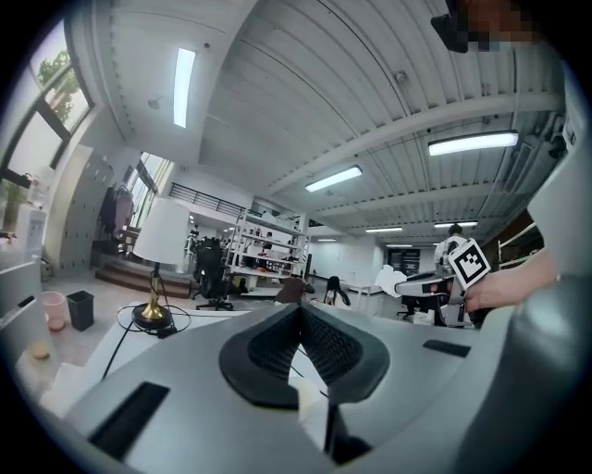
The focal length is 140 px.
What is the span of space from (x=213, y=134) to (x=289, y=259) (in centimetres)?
330.9

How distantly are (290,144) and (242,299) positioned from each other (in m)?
3.210

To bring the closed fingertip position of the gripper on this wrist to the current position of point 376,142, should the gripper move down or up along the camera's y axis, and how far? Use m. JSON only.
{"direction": "up", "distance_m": 1.292}

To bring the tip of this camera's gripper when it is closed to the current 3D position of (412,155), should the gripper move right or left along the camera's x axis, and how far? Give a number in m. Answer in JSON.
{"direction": "right", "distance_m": 1.834}

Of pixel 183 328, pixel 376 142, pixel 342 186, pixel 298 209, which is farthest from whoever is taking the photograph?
pixel 298 209

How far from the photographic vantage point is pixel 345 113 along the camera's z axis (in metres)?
1.386

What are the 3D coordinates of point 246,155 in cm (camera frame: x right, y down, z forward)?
(-103.9, -160.3, 252.0)

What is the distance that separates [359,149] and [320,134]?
61.6 cm

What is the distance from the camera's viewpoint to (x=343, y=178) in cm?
218.7

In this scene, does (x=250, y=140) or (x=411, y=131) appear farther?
(x=250, y=140)

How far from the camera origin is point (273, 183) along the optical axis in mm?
3494

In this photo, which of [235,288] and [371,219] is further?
[371,219]

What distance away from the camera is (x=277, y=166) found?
2759 millimetres

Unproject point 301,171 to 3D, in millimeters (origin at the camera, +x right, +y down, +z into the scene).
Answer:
(68, -1272, 2664)

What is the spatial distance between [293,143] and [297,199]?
2.171 metres

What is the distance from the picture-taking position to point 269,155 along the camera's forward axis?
96.12 inches

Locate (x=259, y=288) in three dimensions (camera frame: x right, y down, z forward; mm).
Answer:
(-986, 1385, 3395)

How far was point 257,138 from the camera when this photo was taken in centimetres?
204.0

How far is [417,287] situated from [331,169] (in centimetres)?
279.3

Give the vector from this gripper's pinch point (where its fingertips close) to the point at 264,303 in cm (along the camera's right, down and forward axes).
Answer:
(-75.6, 147.2, 276.6)

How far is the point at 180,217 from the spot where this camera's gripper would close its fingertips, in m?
0.439

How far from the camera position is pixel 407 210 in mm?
3370

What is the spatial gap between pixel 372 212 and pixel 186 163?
5.165 m

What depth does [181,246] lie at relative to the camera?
1.159 feet

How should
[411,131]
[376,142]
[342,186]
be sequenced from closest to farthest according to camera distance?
[411,131]
[376,142]
[342,186]

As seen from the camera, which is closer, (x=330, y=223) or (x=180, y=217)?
(x=180, y=217)

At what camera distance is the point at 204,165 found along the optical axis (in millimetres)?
2680
